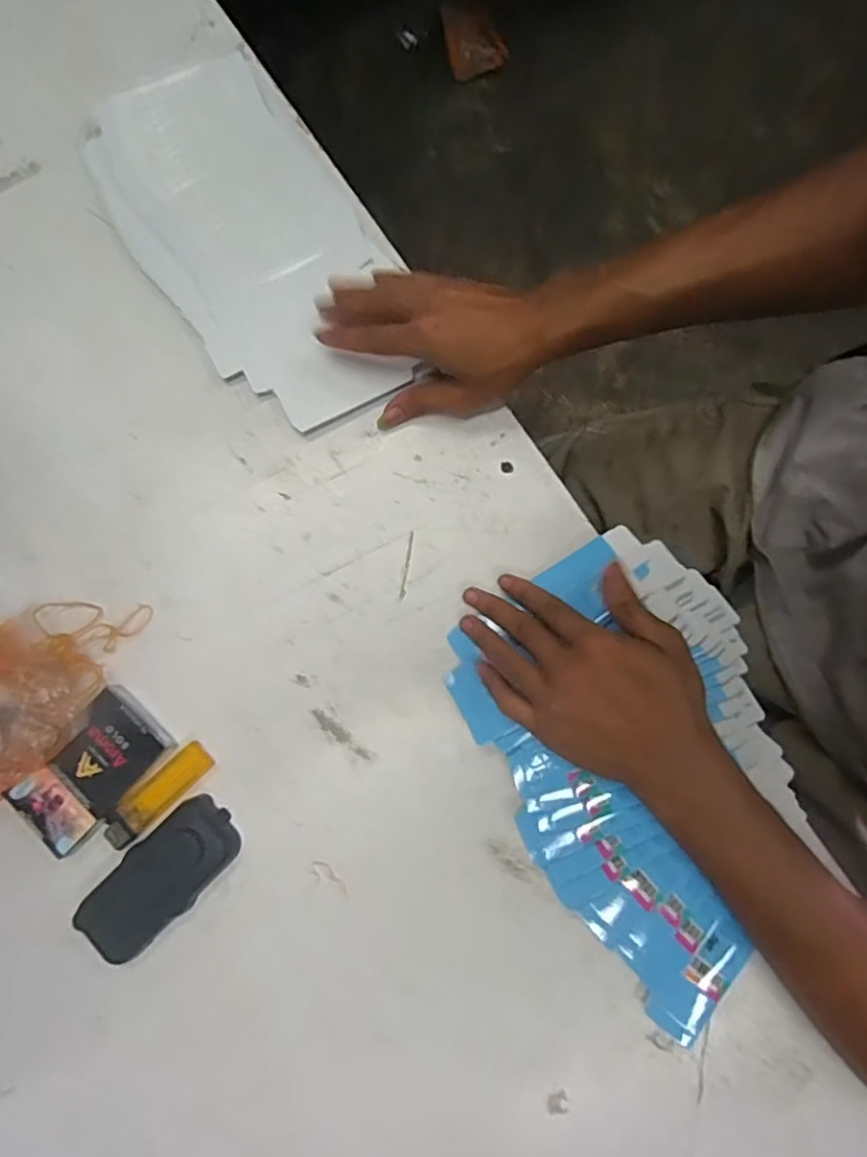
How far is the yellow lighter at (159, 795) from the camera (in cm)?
41.2
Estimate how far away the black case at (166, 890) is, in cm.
39.2
